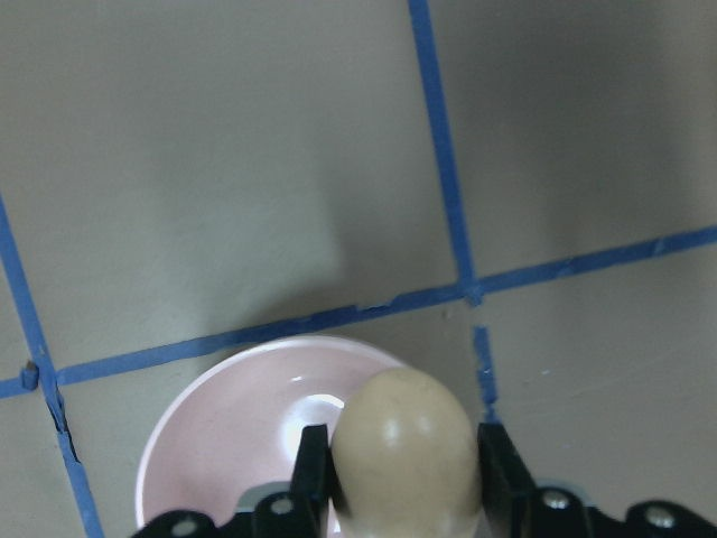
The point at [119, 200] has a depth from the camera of 29.4 centimeters.
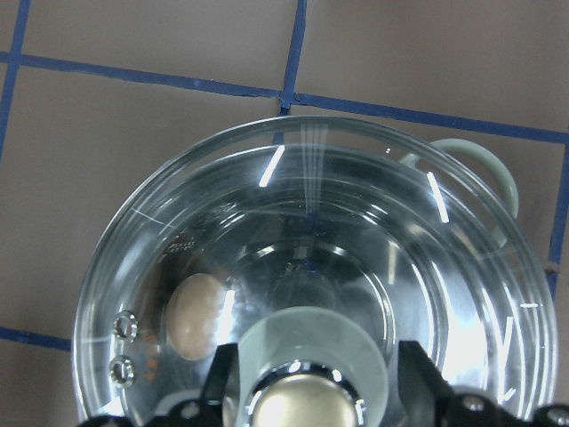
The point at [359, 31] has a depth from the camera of 35.1 centimeters.
